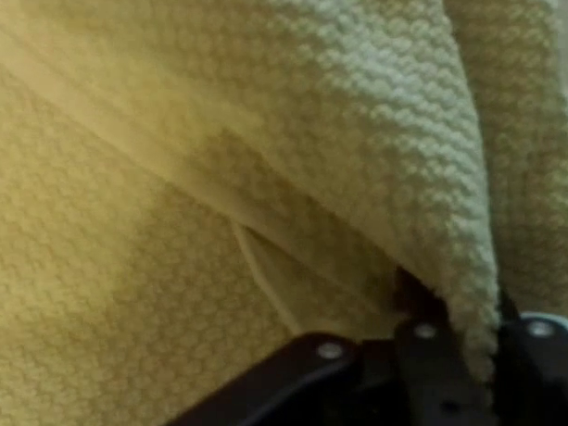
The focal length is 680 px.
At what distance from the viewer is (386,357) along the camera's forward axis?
12.7 cm

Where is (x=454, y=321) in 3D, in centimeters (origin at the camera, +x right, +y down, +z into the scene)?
(3.3, 2.1, 12.8)

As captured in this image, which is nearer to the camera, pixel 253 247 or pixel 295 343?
pixel 295 343

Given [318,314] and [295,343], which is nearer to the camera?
[295,343]

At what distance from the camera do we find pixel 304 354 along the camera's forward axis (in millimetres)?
118

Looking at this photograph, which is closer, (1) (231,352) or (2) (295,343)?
(2) (295,343)

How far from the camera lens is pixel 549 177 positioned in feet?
0.481

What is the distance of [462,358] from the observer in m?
0.118

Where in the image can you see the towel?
(431, 135)

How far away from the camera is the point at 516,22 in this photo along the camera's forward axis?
14.9 centimetres

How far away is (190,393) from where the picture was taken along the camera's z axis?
0.155m

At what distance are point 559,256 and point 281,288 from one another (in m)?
0.061

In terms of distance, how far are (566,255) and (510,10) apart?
0.056 m

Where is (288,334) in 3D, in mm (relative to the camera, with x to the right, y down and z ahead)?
(1, 27, 152)

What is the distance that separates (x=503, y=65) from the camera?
0.490ft

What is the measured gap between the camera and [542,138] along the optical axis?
148mm

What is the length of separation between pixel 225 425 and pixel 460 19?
104 mm
